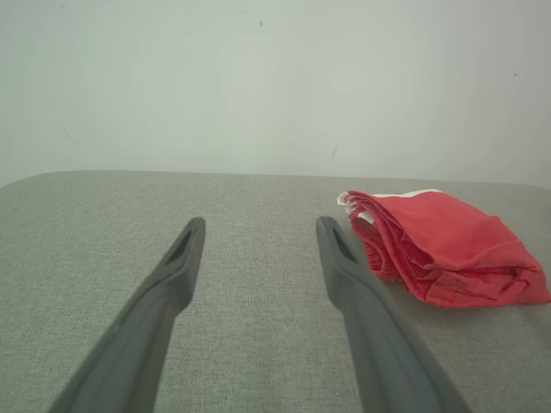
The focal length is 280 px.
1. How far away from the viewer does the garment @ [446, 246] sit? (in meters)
0.237
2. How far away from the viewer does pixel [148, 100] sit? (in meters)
0.573
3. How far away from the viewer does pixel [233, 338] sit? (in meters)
0.210
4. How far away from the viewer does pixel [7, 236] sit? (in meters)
0.288
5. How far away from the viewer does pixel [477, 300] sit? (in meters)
0.219
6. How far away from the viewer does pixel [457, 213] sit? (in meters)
0.295
